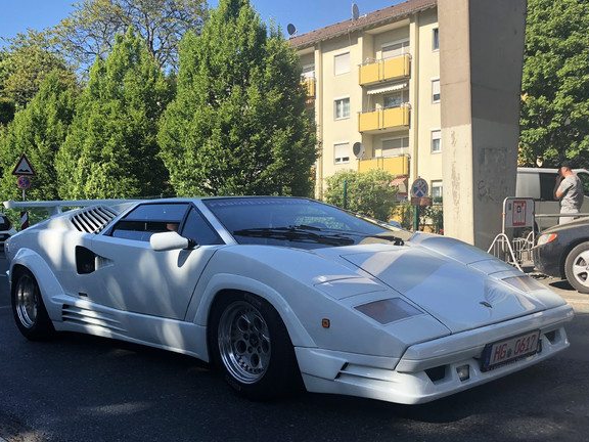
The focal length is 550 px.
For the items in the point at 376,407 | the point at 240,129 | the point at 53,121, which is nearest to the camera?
the point at 376,407

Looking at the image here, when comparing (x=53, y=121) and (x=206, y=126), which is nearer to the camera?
(x=206, y=126)

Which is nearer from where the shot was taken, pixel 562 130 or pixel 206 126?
pixel 206 126

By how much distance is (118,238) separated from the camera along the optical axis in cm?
438

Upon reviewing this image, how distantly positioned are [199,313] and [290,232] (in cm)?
83

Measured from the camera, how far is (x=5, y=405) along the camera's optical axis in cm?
339

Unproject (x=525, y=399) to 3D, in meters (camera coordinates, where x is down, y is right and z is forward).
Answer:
(1.03, 1.33, 3.15)

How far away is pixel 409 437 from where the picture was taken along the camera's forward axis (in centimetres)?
269

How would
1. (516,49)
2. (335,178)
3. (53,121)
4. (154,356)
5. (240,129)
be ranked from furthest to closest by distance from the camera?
(53,121), (335,178), (240,129), (516,49), (154,356)

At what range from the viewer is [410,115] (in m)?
30.8

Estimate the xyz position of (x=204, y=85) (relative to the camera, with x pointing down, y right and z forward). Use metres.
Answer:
(-4.14, -2.77, 16.70)

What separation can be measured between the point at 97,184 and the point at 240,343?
61.1ft

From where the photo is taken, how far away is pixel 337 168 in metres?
34.1

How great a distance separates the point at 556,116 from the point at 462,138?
1778 cm

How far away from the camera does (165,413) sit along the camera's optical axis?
3.18 metres

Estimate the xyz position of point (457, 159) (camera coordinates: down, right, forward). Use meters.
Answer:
(-1.14, 3.01, 10.12)

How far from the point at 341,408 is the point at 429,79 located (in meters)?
29.1

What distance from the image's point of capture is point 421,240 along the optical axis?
403cm

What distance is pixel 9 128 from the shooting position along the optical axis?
1130 inches

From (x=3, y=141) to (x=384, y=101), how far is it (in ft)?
71.5

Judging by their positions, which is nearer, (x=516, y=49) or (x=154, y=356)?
(x=154, y=356)

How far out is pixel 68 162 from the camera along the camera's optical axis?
22.3 meters

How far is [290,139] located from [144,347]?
12.6 meters
